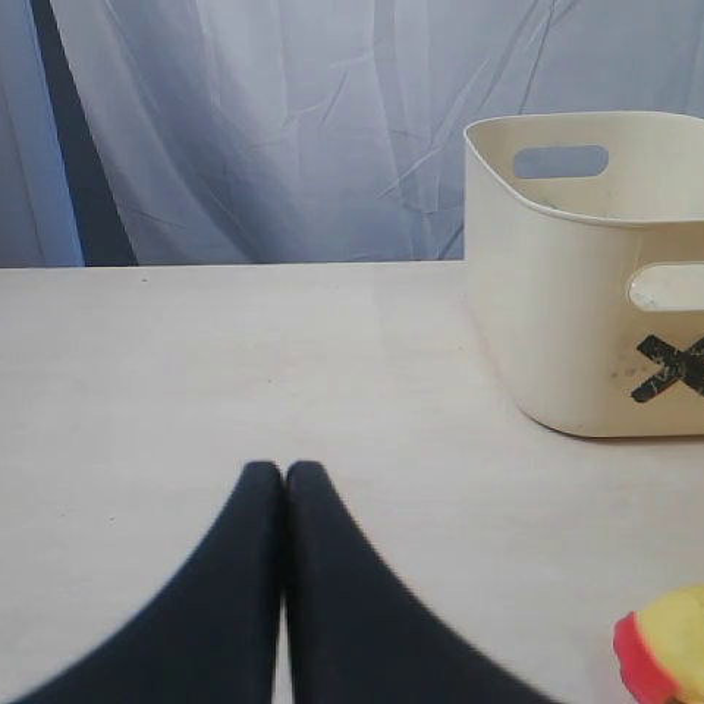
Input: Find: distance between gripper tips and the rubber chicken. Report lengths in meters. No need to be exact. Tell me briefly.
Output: Right now, the rubber chicken is 0.24 m from the gripper tips.
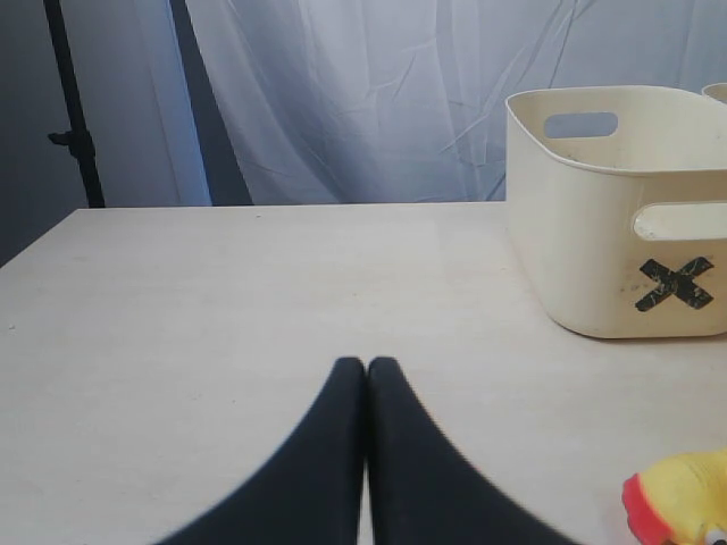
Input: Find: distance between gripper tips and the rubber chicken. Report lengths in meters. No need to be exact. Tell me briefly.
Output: Right now, the rubber chicken is 0.24 m from the gripper tips.
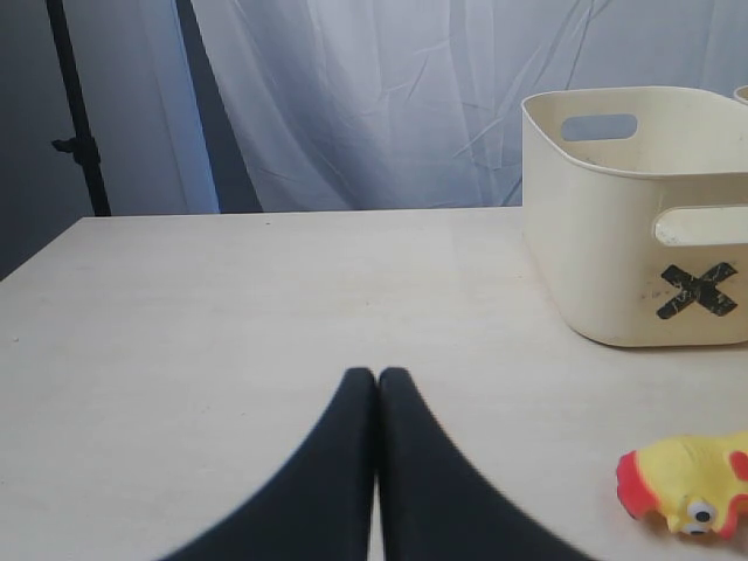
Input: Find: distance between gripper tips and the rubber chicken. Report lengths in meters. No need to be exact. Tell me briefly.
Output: Right now, the rubber chicken is 0.25 m from the gripper tips.
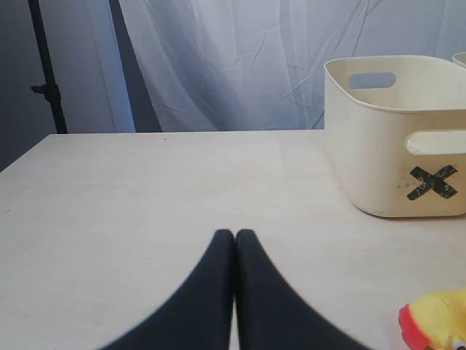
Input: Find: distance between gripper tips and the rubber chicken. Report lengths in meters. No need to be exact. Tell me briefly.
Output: Right now, the rubber chicken is 0.24 m from the gripper tips.
